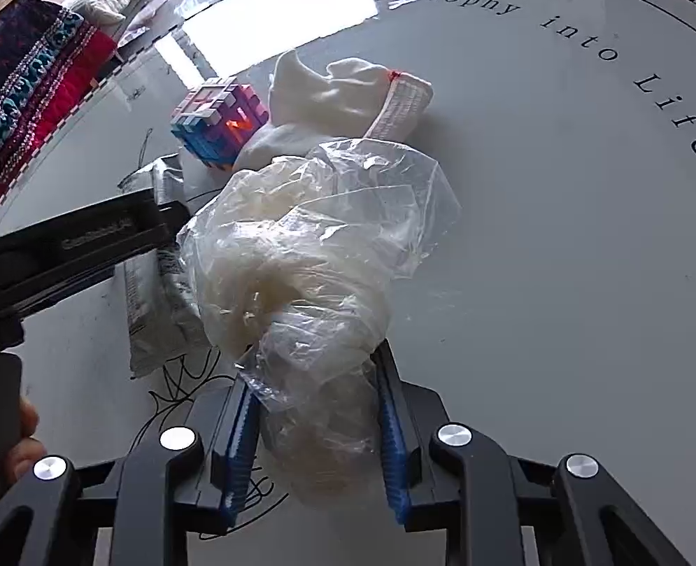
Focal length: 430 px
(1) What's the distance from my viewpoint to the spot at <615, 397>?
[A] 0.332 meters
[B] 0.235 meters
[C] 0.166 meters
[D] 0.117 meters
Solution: [D]
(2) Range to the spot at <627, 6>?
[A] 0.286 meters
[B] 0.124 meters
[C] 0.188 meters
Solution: [C]
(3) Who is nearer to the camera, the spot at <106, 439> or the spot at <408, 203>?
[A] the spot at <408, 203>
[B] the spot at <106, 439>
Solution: [A]
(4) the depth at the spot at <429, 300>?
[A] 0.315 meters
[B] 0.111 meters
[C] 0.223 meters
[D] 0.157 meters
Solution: [D]
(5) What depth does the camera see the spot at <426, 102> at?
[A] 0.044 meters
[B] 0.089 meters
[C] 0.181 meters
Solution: [C]
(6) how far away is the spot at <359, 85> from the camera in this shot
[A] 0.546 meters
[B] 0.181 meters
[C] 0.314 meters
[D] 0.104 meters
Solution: [B]
